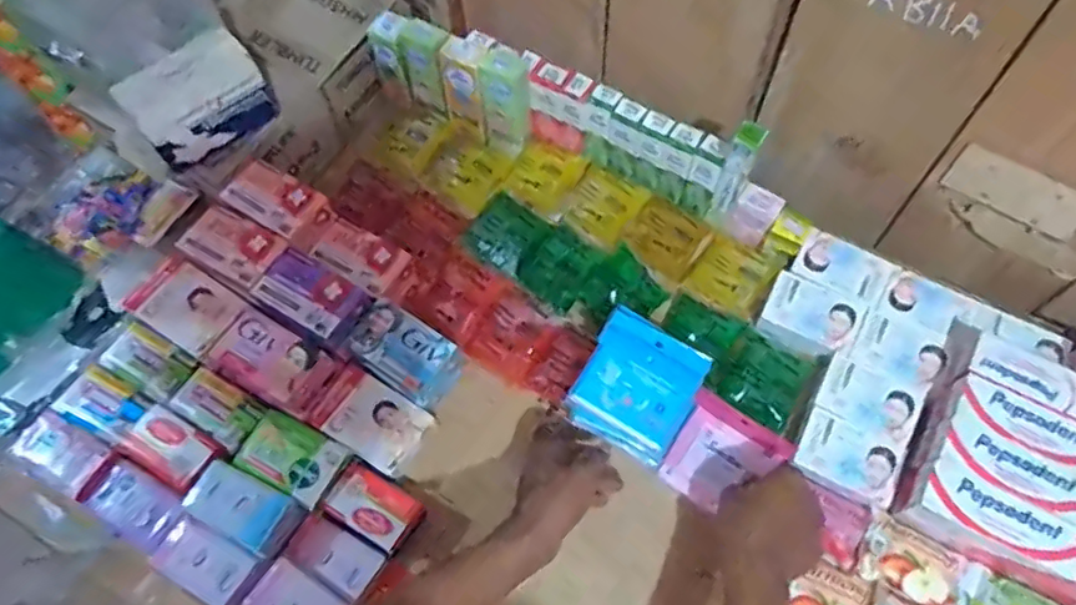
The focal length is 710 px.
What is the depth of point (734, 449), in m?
0.650
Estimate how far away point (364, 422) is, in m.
0.647
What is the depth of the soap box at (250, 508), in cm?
60.9
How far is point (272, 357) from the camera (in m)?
0.622
